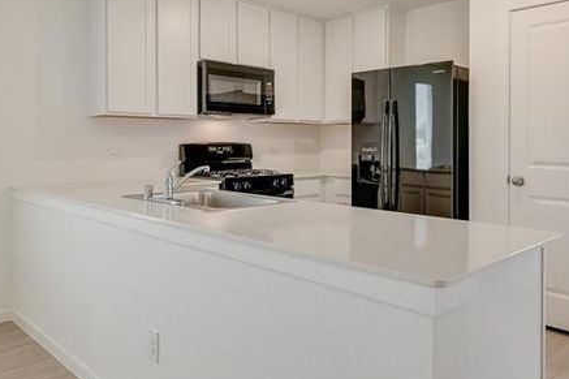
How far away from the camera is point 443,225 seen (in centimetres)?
164

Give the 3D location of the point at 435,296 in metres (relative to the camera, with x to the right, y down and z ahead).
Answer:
(0.31, 0.22, 1.04)

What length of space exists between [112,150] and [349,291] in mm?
2927

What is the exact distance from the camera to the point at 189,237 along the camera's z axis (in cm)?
175

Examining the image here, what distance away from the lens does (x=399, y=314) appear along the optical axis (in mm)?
1128

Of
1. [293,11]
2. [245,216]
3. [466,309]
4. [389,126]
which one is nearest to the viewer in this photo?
[466,309]

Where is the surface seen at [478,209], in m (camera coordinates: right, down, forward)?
(1.30, 0.12, 3.30)

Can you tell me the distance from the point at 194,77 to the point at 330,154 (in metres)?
1.91

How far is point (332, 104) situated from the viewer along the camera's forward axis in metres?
4.76

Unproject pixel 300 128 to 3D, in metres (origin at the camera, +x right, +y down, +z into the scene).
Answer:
(0.17, -0.66, 5.09)

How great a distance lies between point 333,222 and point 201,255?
47cm

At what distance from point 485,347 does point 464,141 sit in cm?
229

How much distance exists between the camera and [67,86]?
11.3 feet

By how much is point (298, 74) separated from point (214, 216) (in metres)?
2.96

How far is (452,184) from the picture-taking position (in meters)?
3.26

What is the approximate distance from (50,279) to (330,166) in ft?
10.0

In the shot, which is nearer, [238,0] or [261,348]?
[261,348]

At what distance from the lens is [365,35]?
14.5 ft

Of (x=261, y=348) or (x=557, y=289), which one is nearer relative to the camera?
(x=261, y=348)

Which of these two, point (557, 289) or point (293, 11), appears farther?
point (293, 11)

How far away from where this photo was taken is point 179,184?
2573 millimetres

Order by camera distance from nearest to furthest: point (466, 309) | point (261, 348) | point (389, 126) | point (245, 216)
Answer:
1. point (466, 309)
2. point (261, 348)
3. point (245, 216)
4. point (389, 126)

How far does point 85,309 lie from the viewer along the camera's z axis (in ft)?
8.15
